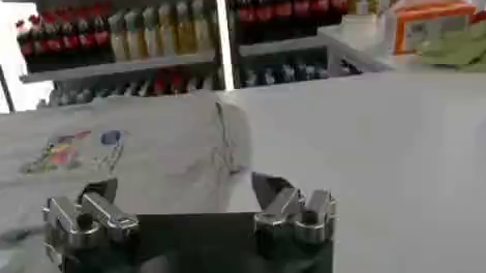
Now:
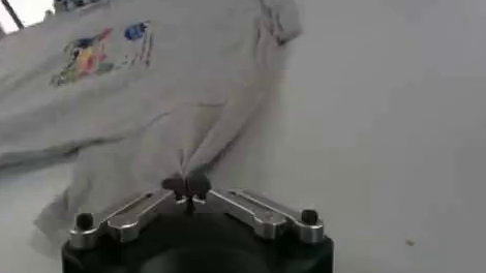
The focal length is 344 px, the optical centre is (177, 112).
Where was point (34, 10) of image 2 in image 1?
[29, 97]
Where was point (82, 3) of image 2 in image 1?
[75, 99]
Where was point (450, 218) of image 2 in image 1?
out of view
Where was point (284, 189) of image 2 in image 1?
out of view
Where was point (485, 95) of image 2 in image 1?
[364, 269]
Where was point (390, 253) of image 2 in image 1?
out of view
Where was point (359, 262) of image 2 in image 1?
out of view
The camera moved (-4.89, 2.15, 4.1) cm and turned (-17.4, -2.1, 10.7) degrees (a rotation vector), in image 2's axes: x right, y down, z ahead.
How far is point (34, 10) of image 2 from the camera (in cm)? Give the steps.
Match in image 1: (29, 97)
Lens distortion: small
With the camera's turn undone = (29, 97) rotated by (17.4, 2.1, -10.7) degrees = (27, 18)
Shift in y = 18 - 10 = 8 px, too small to triangulate
Estimated depth ~ 215.9 cm
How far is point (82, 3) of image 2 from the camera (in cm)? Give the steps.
Match in image 1: (75, 99)
Lens distortion: small
With the camera's turn undone = (75, 99) rotated by (17.4, 2.1, -10.7) degrees = (73, 11)
Shift in x = 73 - 82 = -9 px, too small to triangulate
Estimated depth ~ 149.2 cm
